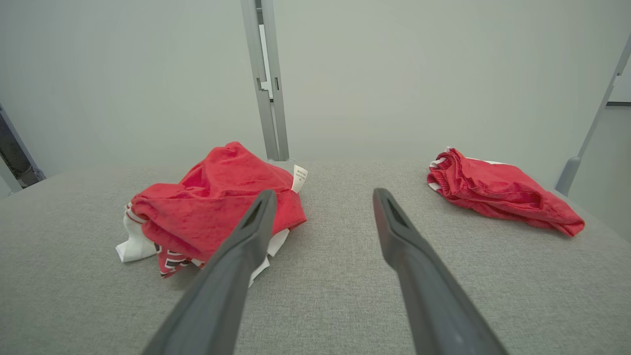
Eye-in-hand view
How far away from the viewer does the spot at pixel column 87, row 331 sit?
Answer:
around 21 cm
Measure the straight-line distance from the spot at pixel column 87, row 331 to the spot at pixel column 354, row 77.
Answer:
around 72 cm
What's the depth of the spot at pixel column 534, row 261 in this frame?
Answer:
around 25 cm
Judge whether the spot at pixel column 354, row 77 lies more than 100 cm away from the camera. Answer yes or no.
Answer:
no
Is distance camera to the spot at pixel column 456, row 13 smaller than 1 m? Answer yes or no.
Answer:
yes
